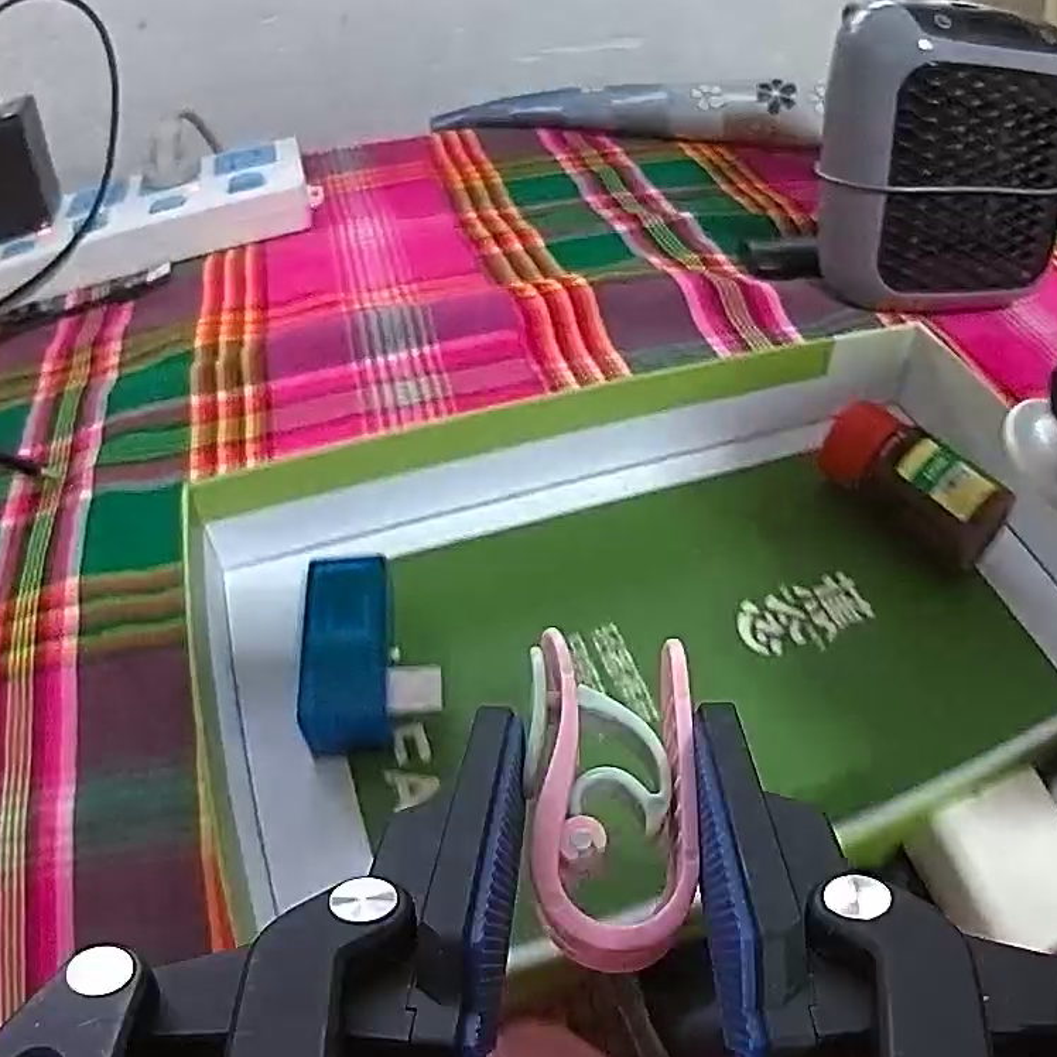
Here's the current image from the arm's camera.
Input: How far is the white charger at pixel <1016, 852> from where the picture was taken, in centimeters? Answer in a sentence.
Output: Seen from the camera, the white charger at pixel <1016, 852> lies at a depth of 15 centimeters.
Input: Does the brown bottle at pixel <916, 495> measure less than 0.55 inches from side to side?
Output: Nope.
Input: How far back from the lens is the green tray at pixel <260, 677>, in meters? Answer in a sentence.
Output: Measured from the camera, the green tray at pixel <260, 677> is 0.21 meters away.
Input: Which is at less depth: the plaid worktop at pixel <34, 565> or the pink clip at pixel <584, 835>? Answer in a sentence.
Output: Of the plaid worktop at pixel <34, 565> and the pink clip at pixel <584, 835>, the shallower in depth is the pink clip.
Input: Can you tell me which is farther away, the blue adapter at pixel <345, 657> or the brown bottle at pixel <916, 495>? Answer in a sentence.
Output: Comparing the brown bottle at pixel <916, 495> and the blue adapter at pixel <345, 657>, the more distant object is the brown bottle.
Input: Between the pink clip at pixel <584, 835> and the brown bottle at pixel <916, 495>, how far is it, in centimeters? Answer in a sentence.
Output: The pink clip at pixel <584, 835> lies at a distance from the brown bottle at pixel <916, 495> of about 16 centimeters.
